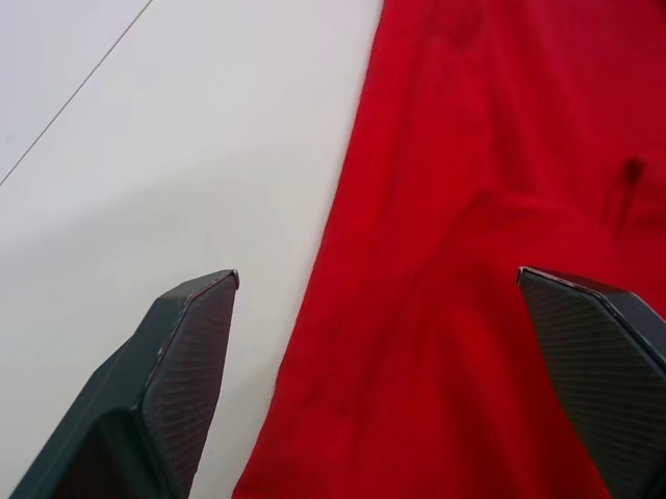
So how far away from us is the point at (303, 232) in this picture? A rough figure will do. Spell it out. fifteen centimetres
Give me the range from the camera to the point at (216, 315). A rough figure will do. Spell it out. eight centimetres
9.4 centimetres — is the point at (412, 94) closer than that to the camera? no
Who's closer to the camera, the point at (200, 217) or the point at (349, 287)? the point at (349, 287)
What is the direct line distance between the point at (412, 94) and the point at (200, 217)? A rough figure will do. Spell it out. eleven centimetres
What's the range from the camera to the point at (586, 362)? A rough figure will do. Spell it out. seven centimetres
